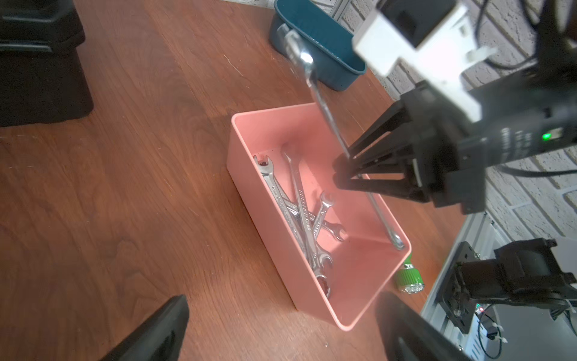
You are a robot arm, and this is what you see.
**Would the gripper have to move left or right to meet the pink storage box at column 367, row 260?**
right

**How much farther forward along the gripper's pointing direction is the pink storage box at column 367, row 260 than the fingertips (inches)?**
5.7 inches

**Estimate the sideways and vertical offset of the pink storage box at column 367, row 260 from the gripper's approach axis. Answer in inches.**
right: 4.6 inches and down: 5.2 inches

